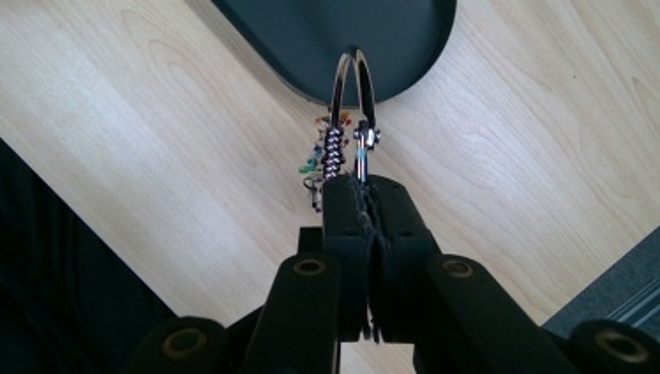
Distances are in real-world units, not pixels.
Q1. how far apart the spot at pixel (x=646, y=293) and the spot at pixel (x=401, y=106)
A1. 130.2 centimeters.

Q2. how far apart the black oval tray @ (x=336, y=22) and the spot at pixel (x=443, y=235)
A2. 19.9 centimeters.

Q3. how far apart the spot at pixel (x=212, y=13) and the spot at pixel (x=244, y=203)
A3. 15.2 centimeters.

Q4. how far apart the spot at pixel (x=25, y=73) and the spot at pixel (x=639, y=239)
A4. 53.8 centimeters.

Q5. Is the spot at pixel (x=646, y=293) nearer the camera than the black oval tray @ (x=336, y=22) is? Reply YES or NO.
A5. NO.

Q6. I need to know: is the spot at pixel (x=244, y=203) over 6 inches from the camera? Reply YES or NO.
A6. YES.

